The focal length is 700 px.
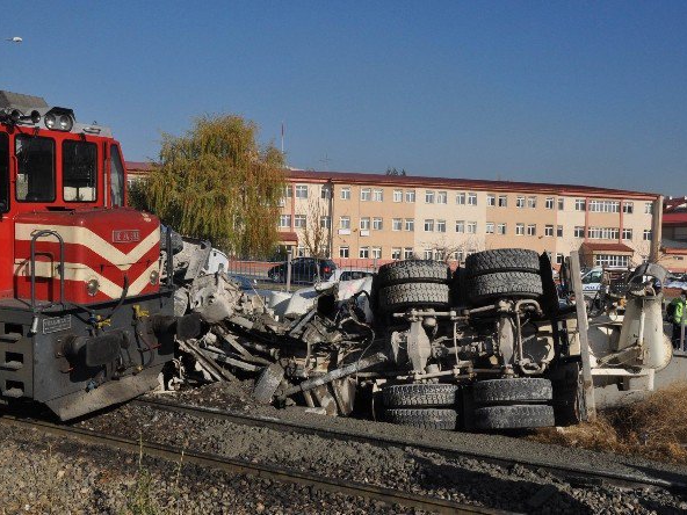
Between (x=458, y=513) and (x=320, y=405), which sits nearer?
(x=458, y=513)

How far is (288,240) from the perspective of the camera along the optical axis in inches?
1836

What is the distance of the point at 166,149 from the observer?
3418 cm

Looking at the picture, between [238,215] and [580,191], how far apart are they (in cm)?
3042

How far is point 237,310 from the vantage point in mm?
11081

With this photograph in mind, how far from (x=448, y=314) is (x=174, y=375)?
425cm

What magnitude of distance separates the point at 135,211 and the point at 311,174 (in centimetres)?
4284

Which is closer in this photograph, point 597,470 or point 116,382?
point 597,470

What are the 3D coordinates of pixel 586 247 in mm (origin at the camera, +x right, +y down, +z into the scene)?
(17930, -727, 52428)

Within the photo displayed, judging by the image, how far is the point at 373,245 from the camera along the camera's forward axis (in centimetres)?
5166

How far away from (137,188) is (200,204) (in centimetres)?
407

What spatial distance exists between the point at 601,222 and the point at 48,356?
52.8 meters

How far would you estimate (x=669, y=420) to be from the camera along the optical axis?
887 cm

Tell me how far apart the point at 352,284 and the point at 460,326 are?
3.10 m

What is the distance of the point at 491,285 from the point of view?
9.10 meters

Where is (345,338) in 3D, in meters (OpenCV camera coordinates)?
(0.02, 1.18, 10.33)

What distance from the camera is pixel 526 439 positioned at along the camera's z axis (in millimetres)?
8923

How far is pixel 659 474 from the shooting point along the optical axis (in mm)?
7272

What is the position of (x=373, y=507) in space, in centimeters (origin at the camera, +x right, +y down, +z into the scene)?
(26, 217, 612)

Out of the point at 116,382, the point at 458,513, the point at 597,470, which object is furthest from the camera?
the point at 116,382

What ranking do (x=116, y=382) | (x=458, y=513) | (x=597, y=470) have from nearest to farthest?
(x=458, y=513) → (x=597, y=470) → (x=116, y=382)

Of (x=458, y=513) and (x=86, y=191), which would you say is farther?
(x=86, y=191)

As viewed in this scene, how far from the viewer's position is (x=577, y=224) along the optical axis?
54.2 metres
